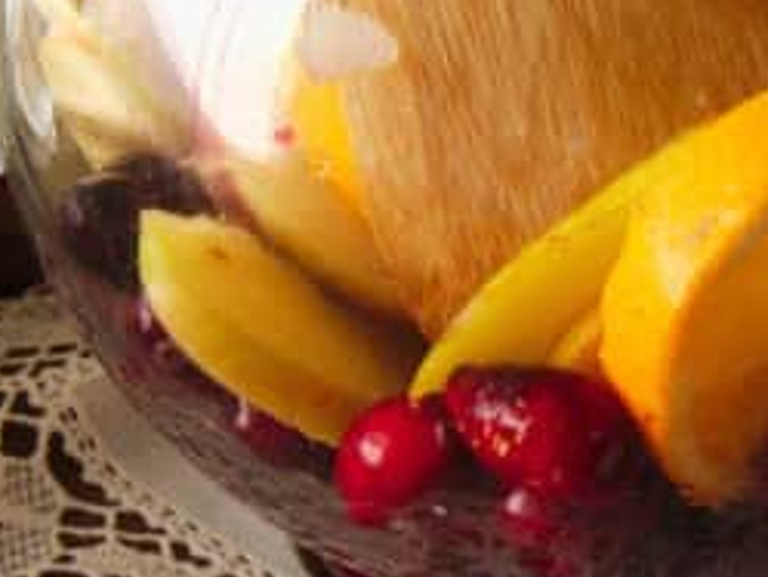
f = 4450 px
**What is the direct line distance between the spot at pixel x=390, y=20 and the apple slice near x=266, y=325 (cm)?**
4.1 cm

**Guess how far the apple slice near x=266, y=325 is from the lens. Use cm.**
55.0 cm

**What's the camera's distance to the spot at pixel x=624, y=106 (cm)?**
55.2 cm

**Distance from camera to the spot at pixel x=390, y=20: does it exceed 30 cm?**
yes

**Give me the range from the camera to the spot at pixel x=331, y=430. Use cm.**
55.1 cm

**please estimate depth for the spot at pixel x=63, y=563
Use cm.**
62.6 cm

